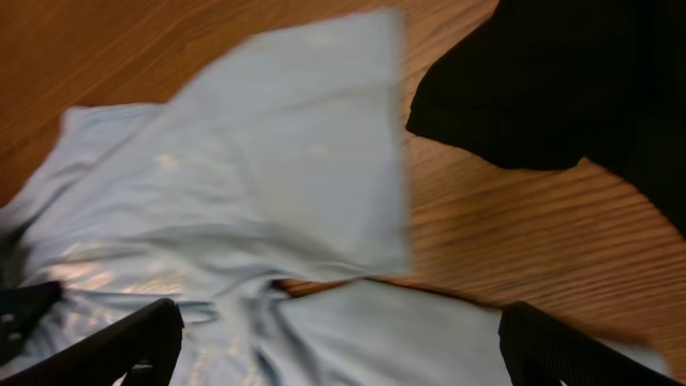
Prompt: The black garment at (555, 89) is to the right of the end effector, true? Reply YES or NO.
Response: YES

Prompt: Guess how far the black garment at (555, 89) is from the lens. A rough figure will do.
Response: Depth: 215 millimetres.

